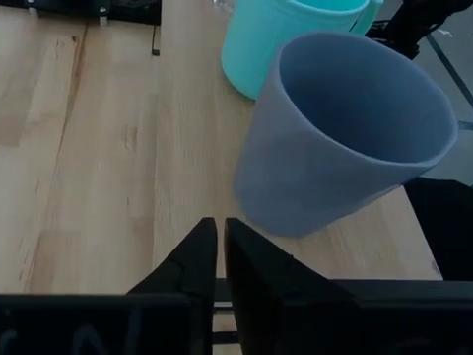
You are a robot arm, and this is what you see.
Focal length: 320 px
[request] left or right of the jaws: the bright cyan handled mug at 255,49
[reply] Right
[request] Estimate depth: the bright cyan handled mug at 255,49.
[reply] Approx. 9.3 inches
